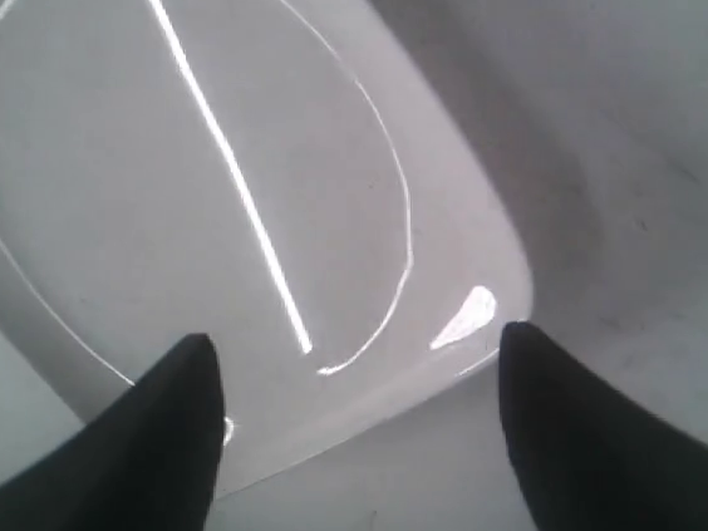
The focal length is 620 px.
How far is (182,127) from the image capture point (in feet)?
0.832

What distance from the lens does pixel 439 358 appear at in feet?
0.833

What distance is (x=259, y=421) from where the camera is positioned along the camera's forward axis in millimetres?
295

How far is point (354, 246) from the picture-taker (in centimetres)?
24.8

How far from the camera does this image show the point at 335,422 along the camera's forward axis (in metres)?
0.282

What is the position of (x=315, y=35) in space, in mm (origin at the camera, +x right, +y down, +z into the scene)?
(-14, -84, 224)

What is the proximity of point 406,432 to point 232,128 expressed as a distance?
5.84 inches

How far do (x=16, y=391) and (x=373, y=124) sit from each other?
0.826ft

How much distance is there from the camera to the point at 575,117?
20.8 cm

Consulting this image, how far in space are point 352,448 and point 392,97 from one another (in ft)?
0.517

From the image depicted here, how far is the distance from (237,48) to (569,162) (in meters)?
0.129

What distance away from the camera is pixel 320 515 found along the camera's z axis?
1.002 ft

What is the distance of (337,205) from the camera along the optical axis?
0.244m

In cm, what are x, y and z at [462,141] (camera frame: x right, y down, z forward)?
(3.9, -4.5, 22.1)

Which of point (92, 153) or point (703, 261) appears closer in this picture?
point (703, 261)

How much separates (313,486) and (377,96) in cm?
18.6

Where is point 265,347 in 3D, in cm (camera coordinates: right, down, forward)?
(-4.0, 3.7, 27.9)

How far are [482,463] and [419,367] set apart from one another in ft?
0.163

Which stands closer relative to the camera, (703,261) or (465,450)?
(703,261)

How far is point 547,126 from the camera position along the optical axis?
8.31 inches
